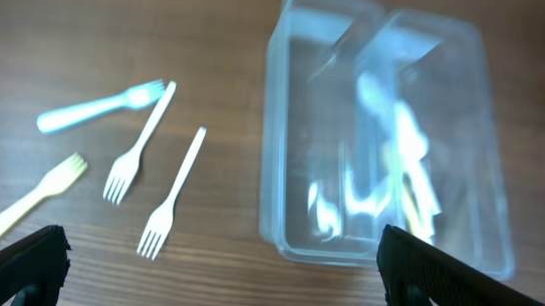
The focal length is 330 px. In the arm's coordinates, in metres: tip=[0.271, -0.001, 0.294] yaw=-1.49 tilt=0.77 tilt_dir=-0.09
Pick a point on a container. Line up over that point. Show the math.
Container: pixel (380, 150)
Spot straight below the gripper: (179, 231)
Offset right in the picture ≈ 0.277 m
Offset up in the picture ≈ 0.110 m
Picture right, in the arm's axes = (cos(yaw), sin(yaw)) = (cos(-1.49), sin(-1.49)) = (0.081, -0.997)
Picture up, in the arm's axes = (-sin(yaw), cos(yaw)) = (0.997, 0.081)
Move = offset right × picture right + offset up × picture up = 0.277 × (0.081, -0.997) + 0.110 × (0.997, 0.081) = (0.132, -0.267) m
Goal = tip + move = (0.271, -0.001) + (0.132, -0.267) = (0.403, -0.268) m
Length of the move = √(0.132² + (-0.267)²) = 0.298 m
Already lined up (within 0.02 m)? 0.298 ≥ 0.02, so no
